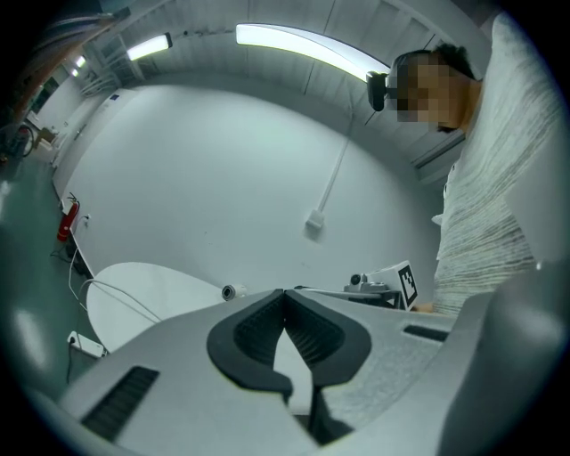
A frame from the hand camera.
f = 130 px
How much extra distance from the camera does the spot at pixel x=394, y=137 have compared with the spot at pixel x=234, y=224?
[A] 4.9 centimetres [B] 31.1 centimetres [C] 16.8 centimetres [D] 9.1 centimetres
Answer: B
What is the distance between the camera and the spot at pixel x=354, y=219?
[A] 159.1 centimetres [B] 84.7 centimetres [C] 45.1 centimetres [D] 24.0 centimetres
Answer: B
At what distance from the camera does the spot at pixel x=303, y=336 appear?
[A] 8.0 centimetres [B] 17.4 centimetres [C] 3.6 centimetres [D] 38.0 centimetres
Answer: A
